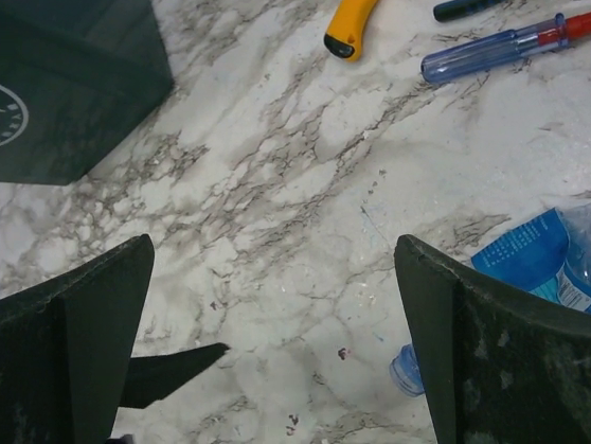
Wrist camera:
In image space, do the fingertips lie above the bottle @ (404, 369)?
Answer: Yes.
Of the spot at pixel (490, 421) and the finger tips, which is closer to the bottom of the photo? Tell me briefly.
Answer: The spot at pixel (490, 421) is closer to the bottom edge than the finger tips.
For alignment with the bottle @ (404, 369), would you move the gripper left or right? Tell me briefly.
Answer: I'd say right.
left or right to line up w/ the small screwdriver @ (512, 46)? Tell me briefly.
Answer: Right.
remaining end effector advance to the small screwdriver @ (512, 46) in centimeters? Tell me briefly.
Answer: Around 18.0 cm to go.
